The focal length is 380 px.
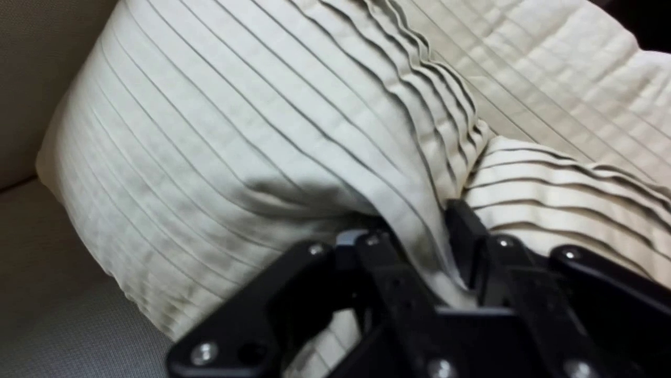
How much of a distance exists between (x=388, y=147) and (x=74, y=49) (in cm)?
25.2

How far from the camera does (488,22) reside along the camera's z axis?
0.877 feet

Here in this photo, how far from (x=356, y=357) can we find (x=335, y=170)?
0.071 meters

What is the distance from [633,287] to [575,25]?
0.225m

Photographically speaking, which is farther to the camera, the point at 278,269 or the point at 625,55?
the point at 625,55

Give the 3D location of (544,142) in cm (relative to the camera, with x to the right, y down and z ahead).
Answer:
(13.6, -3.1, 25.3)

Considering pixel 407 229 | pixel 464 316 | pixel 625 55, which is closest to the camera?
pixel 464 316

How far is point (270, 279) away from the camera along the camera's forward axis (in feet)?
0.345

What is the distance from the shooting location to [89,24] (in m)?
0.263

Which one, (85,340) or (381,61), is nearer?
(381,61)

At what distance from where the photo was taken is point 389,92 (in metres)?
0.149

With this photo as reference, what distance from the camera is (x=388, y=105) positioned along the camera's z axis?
149 mm

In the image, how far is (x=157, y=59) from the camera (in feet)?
0.551

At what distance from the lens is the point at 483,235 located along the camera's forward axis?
134mm

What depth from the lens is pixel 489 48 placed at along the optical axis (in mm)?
266

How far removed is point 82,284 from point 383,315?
1.117 feet

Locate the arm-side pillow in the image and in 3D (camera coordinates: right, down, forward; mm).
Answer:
(571,68), at (155, -80, 256)

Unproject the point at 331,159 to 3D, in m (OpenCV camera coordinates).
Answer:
(-0.003, -0.011, 0.140)
